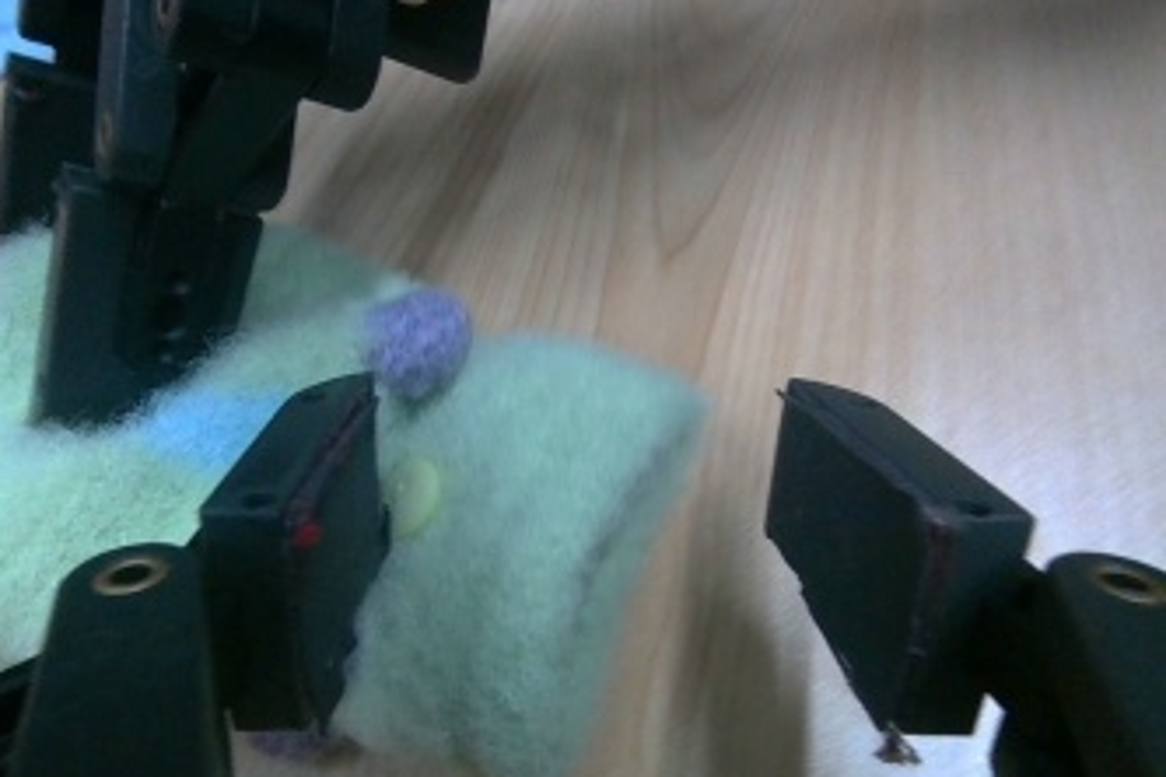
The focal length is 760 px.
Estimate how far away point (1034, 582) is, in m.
0.07
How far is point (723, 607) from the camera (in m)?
0.12
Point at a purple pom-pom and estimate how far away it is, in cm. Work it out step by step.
Pixel: (418, 348)
Opposite edges: (369, 343), (470, 343)
Apparent size = 470 − 369 = 101 px
Actual size ≈ 1.6 cm
Depth = focal length × actual size ÷ apparent size = 760 × 1.6 ÷ 101 = 12.0 cm
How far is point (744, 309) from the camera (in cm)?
14.6
